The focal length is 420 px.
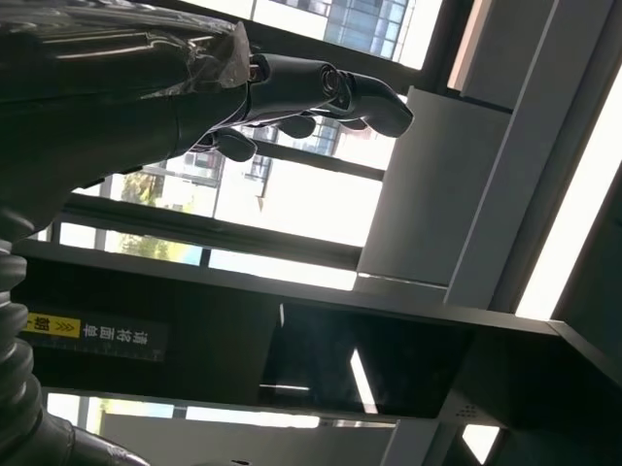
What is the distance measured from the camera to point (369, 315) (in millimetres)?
409

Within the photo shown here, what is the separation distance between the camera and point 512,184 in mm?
1757

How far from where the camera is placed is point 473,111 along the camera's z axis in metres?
1.806

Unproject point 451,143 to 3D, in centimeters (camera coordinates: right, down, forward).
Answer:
(61.1, -39.3, 183.6)

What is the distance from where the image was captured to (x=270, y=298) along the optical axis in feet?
1.273

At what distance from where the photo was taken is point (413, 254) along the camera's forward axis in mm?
1961

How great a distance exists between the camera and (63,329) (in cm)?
36.7

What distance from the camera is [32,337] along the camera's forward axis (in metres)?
0.365

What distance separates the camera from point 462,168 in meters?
1.867

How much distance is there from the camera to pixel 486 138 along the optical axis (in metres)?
1.838
